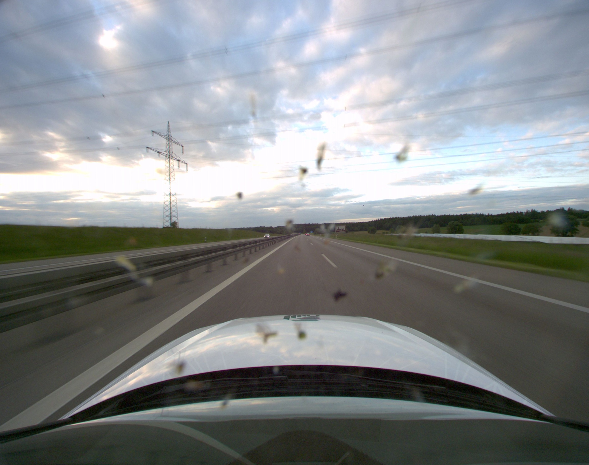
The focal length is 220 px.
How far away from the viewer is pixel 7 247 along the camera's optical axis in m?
17.0

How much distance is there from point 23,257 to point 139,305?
2094 centimetres

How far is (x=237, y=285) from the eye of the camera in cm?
647

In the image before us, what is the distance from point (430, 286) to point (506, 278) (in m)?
3.31

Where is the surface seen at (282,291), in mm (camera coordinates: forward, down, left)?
(5825, 1569, 420)

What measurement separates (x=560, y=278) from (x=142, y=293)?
12472mm

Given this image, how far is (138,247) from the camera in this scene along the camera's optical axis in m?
27.9

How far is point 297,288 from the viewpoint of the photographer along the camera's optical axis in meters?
6.00

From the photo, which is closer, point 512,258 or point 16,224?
point 512,258

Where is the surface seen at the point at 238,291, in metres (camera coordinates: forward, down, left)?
(5.80, 1.56, 1.59)

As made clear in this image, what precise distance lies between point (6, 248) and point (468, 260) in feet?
104

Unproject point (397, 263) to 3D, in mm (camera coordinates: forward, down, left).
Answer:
(10542, 1539, -4708)

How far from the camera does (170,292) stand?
20.0 ft

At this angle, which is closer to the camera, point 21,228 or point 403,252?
point 403,252

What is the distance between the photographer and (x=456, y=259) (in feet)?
39.3

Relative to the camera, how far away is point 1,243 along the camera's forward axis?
57.8 feet

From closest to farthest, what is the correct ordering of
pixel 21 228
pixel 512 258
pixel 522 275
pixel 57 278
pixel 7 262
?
pixel 57 278
pixel 522 275
pixel 512 258
pixel 7 262
pixel 21 228

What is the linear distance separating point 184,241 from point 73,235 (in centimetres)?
1827

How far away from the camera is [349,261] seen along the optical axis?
1137 cm

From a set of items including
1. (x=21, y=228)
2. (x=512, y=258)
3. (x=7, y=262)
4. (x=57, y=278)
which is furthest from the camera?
(x=21, y=228)

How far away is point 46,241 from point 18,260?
8.20 meters

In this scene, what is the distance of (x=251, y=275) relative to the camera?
25.7 feet

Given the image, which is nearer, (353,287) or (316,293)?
(316,293)
